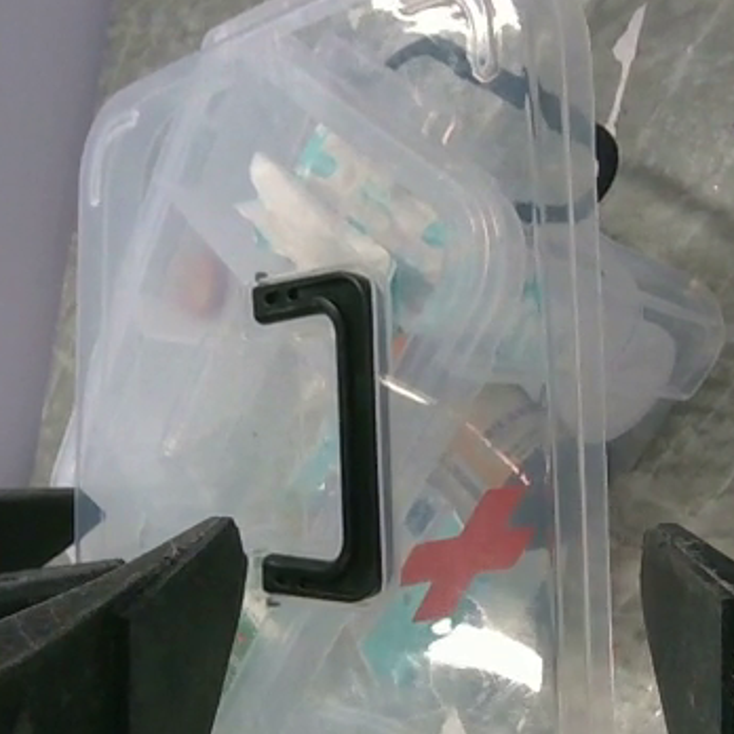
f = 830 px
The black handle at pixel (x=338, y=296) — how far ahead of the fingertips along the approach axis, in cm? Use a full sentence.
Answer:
Along the gripper's pointing direction, the black handle at pixel (x=338, y=296) lies ahead of the fingertips by 7.0 cm.
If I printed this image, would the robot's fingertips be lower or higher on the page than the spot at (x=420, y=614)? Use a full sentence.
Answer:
In the image, the robot's fingertips appear higher than the spot at (x=420, y=614).
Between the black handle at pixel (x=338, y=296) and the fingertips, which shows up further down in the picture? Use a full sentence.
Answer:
In the picture, the fingertips appear further down.
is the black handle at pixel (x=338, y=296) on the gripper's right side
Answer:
no
